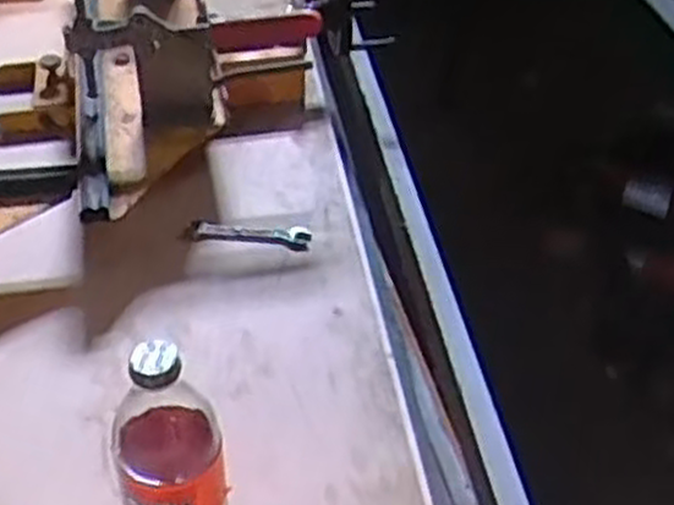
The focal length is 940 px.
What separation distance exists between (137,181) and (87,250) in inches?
3.03

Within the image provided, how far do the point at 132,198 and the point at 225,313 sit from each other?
128 millimetres

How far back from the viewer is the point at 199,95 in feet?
2.901

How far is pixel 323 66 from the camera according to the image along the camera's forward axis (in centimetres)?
99.5

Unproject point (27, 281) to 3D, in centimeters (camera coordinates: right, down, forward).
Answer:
(-26.3, 2.5, 79.3)

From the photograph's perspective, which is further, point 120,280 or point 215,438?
point 120,280

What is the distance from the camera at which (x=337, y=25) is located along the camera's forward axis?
109.0 centimetres

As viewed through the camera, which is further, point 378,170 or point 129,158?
point 378,170

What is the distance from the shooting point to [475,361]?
2.499 ft

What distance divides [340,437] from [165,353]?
0.724ft

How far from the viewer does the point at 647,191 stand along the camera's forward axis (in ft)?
8.117

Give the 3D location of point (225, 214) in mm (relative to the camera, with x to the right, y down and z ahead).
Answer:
(-106, -36, 891)

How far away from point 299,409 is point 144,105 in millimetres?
328

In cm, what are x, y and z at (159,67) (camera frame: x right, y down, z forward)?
(-16.2, -16.9, 85.0)

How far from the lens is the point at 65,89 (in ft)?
3.198

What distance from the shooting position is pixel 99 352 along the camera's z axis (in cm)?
75.6

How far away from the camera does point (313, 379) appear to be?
0.744 metres

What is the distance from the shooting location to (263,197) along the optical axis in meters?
0.915

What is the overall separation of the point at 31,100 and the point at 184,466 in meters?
0.560

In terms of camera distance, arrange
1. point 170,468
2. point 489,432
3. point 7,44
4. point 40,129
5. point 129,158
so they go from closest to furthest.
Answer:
point 170,468 → point 489,432 → point 129,158 → point 40,129 → point 7,44

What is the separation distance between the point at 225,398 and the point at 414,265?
228 mm

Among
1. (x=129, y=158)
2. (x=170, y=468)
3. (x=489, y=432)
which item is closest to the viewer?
(x=170, y=468)

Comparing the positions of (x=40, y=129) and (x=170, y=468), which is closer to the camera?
(x=170, y=468)
